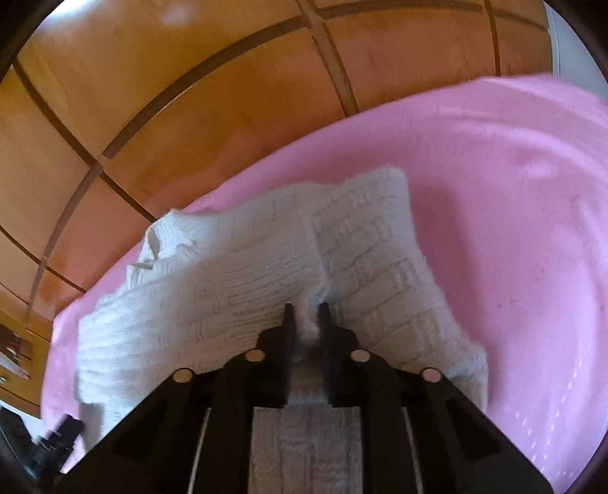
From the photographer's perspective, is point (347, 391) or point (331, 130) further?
point (331, 130)

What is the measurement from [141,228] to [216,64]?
1.080 ft

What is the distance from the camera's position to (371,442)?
0.04m

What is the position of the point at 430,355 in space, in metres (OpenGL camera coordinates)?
(0.054, -0.042, -0.082)

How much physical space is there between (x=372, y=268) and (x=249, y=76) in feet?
0.98

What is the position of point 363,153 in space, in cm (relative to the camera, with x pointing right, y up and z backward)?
(6.6, 11.1, -23.1)

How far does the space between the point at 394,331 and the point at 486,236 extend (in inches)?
4.19

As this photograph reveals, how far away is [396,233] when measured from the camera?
124 millimetres

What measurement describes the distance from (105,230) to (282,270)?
0.45 m

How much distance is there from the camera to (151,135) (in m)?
0.26

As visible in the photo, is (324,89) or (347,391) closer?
(347,391)

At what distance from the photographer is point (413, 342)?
0.289 feet

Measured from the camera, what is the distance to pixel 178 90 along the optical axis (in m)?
0.22

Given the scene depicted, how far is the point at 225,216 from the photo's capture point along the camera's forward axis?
21.5 centimetres

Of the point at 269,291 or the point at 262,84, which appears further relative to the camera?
the point at 262,84

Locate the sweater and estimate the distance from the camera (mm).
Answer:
(247, 285), 153 mm

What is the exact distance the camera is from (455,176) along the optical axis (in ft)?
0.54

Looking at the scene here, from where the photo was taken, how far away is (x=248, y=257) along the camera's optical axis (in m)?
0.17
